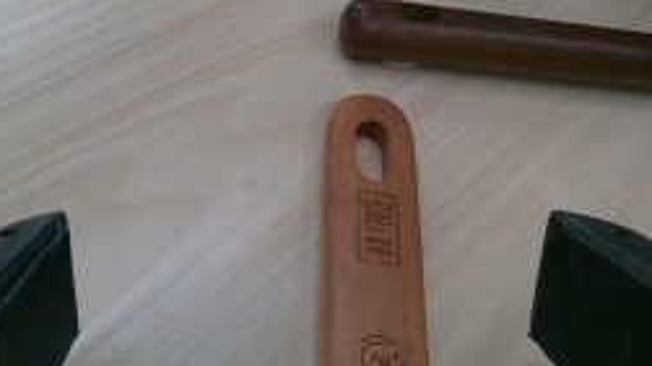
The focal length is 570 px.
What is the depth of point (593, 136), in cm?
18.2
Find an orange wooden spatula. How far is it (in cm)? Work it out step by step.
Position in the image: (372, 323)
Endpoints: (323, 306), (424, 306)
Size in the image = 424 − 323 = 101 px
Real size ≈ 2.5 cm
Depth = focal length × real size ÷ size in the image = 570 × 2.5 ÷ 101 = 14.1 cm
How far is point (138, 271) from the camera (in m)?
0.138
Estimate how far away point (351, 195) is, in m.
0.148
